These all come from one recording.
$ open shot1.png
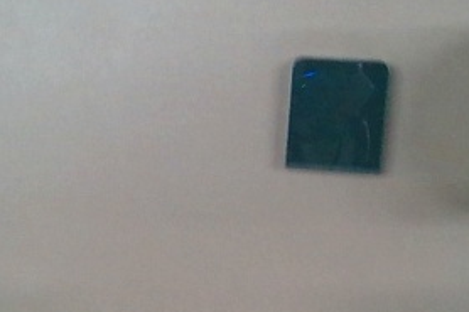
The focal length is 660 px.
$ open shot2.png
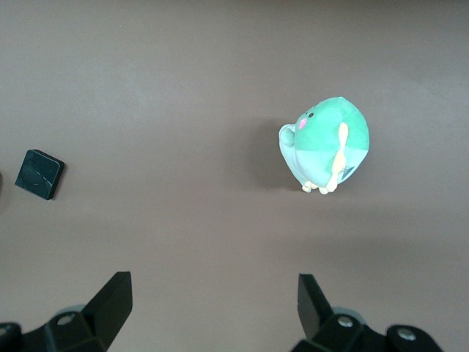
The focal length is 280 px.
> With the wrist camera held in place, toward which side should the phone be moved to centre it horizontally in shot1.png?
Left
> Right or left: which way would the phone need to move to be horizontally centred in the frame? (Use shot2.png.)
Right
